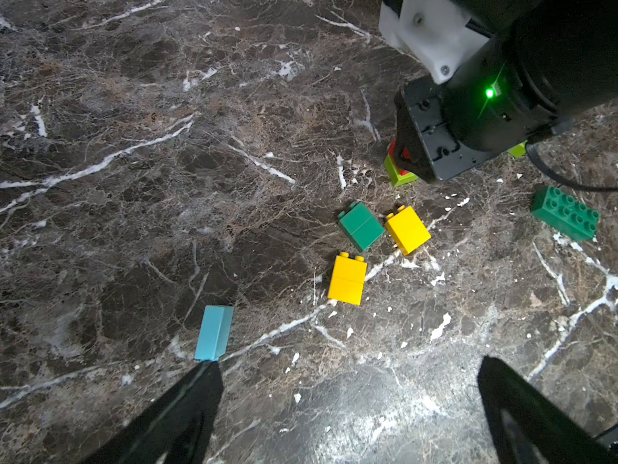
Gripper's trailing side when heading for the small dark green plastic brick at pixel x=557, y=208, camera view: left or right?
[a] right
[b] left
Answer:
b
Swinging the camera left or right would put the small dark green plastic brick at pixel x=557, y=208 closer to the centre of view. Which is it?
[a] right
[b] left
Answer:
a
